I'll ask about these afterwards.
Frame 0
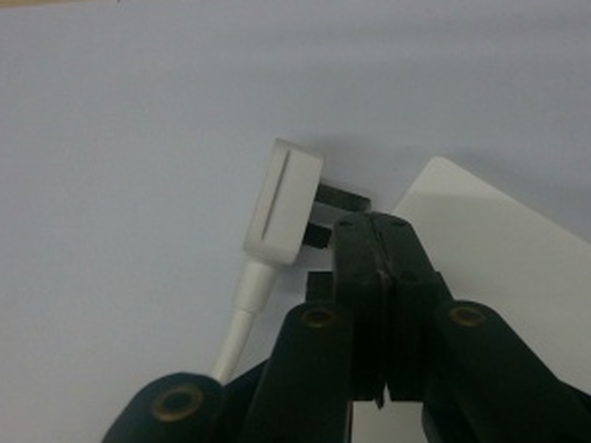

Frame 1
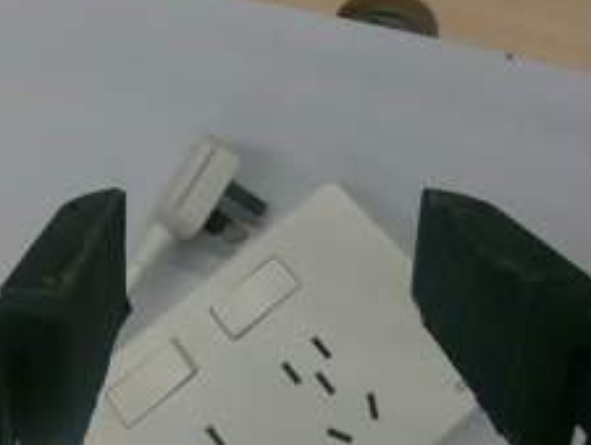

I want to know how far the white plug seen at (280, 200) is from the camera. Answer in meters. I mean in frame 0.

0.125m.

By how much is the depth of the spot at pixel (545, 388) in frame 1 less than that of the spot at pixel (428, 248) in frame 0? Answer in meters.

0.040m.

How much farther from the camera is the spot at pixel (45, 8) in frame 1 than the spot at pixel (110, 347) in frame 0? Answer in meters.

0.085m.

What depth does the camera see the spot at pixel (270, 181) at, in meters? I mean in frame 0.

0.126m.

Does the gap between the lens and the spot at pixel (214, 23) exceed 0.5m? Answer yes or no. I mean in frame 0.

No.

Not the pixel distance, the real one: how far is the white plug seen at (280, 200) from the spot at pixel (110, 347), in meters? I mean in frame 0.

0.099m.

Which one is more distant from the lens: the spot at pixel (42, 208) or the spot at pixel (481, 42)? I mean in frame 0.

The spot at pixel (42, 208).

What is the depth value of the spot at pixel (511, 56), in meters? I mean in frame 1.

0.243m.

